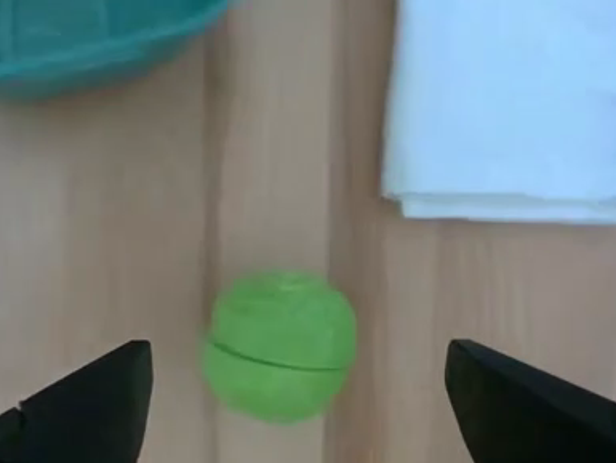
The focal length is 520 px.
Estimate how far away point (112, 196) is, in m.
0.178
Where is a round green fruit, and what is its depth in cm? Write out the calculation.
Pixel: (279, 345)
Edge pixels: (204, 346), (356, 346)
Apparent span = 356 − 204 = 152 px
True span ≈ 4.8 cm
Distance = focal length × true span ÷ apparent span = 520 × 4.8 ÷ 152 = 16.4 cm
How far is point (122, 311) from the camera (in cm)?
18.2
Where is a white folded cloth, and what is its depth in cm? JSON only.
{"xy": [527, 95], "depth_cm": 18.9}
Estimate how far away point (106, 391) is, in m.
0.082
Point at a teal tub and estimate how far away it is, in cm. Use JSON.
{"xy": [15, 42], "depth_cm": 16.4}
